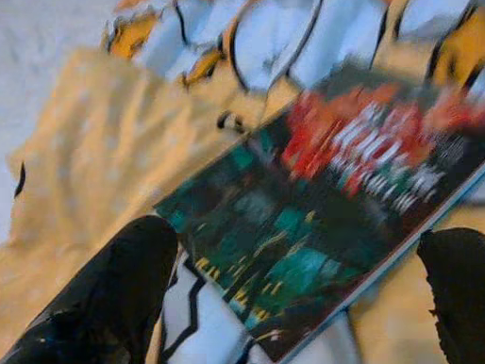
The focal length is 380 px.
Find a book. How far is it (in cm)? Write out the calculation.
Position in the image: (295, 222)
Edge pixels: (216, 286), (451, 91)
Size in pixels = √((451 − 216)² + (286 − 91)²) = 305 px
Physical size ≈ 18.6 cm
Depth = focal length × physical size / size in pixels = 380 × 18.6 / 305 = 23.2 cm
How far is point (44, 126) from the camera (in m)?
0.312
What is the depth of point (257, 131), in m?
0.278
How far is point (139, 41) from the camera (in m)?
0.489
